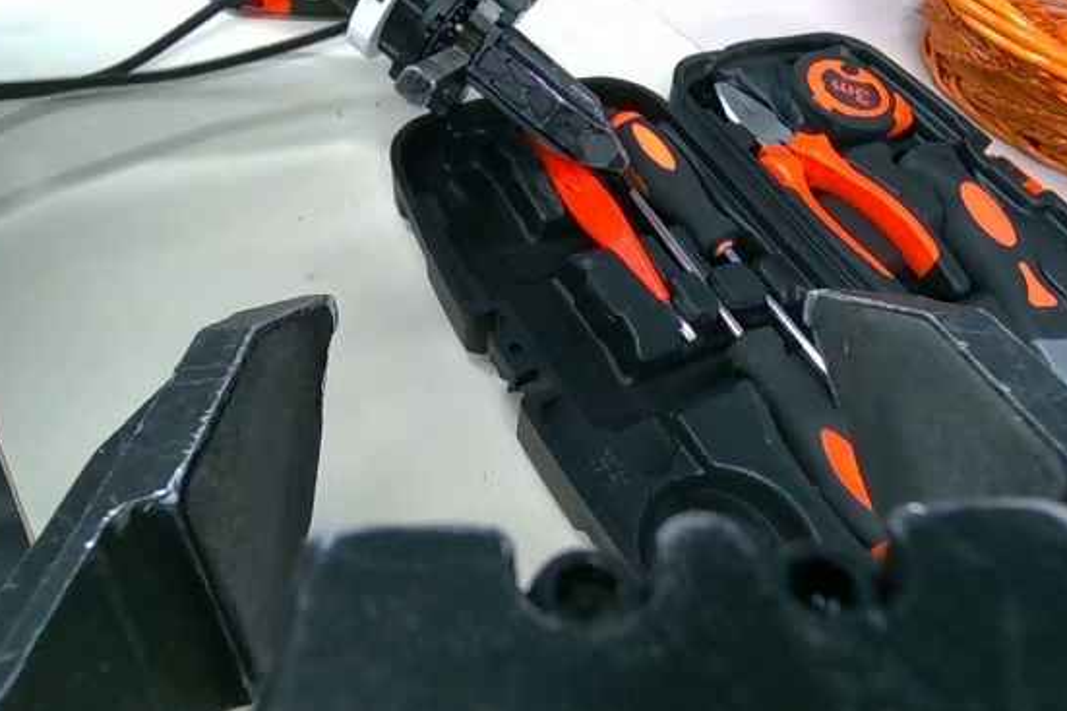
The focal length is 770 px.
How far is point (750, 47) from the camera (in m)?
0.394
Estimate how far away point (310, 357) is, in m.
0.091
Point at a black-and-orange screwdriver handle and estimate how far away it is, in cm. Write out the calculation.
Pixel: (980, 231)
Opposite edges: (922, 145), (1051, 338)
Size in pixels = √((1051 − 922)² + (338 − 145)²) = 232 px
True size ≈ 10.3 cm
Distance = focal length × true size ÷ size in pixels = 770 × 10.3 ÷ 232 = 34.2 cm
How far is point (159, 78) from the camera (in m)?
0.338
